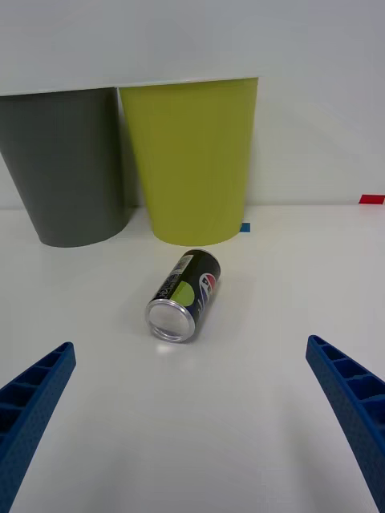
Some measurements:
The real-world width of the can is close to 1.9 inches.
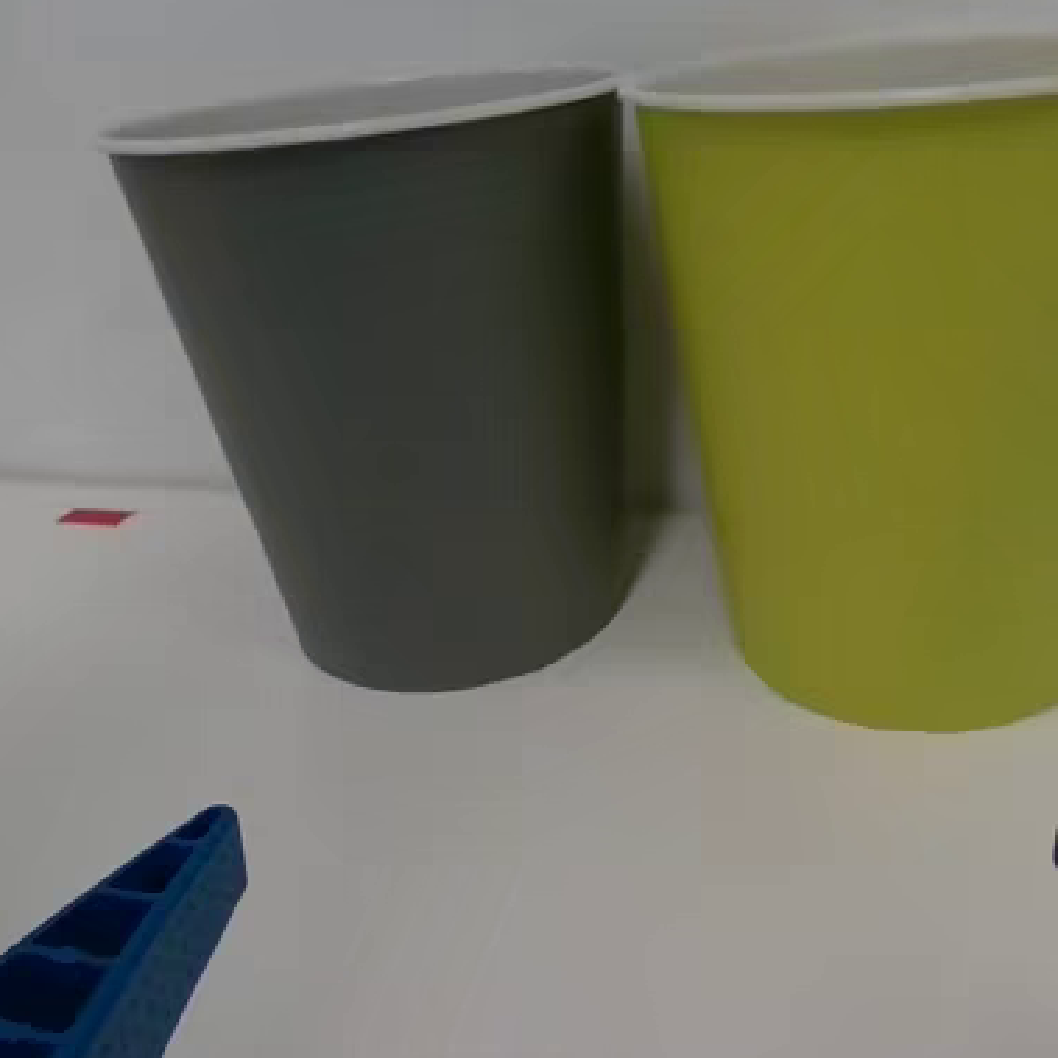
The real-world width of the gray bin is close to 6.5 inches.
